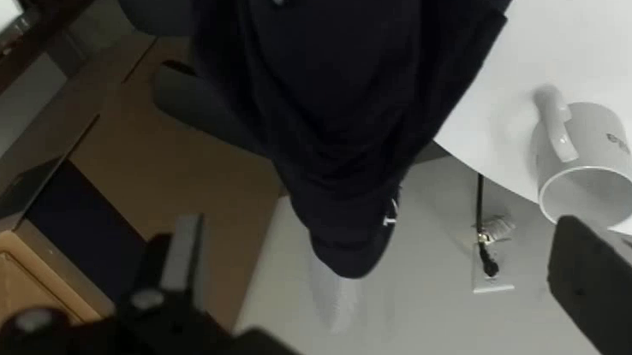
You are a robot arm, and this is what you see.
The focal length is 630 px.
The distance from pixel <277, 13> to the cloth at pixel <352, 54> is 36 millimeters.
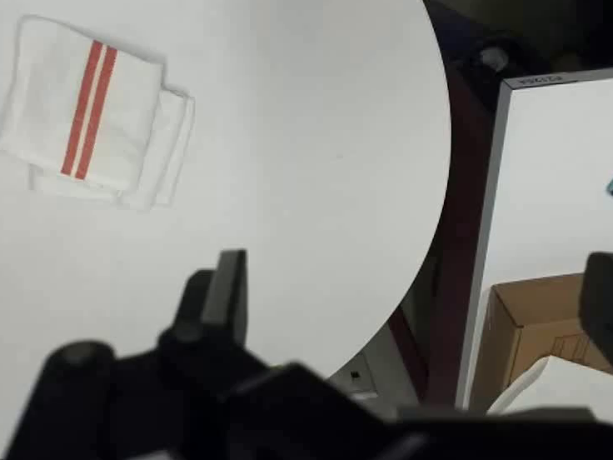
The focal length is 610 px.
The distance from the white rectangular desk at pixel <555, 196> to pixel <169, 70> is 509 millimeters.
